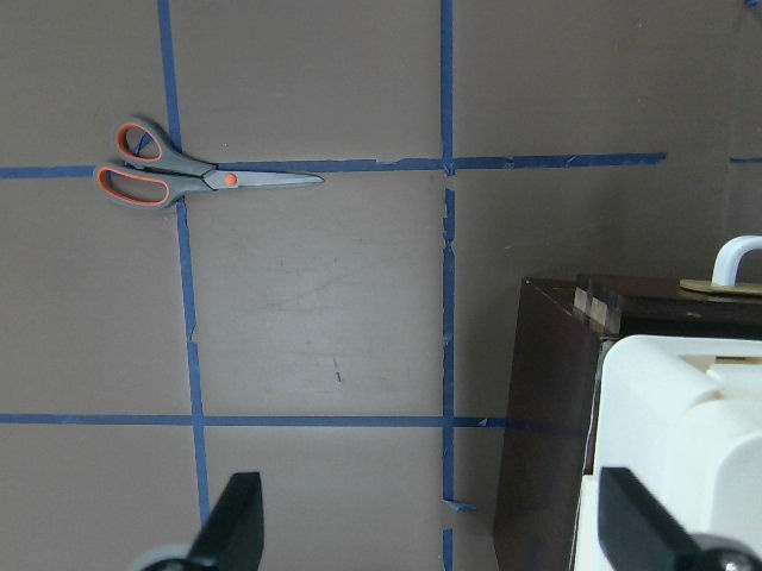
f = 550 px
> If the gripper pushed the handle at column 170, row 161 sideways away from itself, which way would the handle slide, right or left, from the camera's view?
left
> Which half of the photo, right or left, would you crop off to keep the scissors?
right
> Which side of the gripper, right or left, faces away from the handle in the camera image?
right
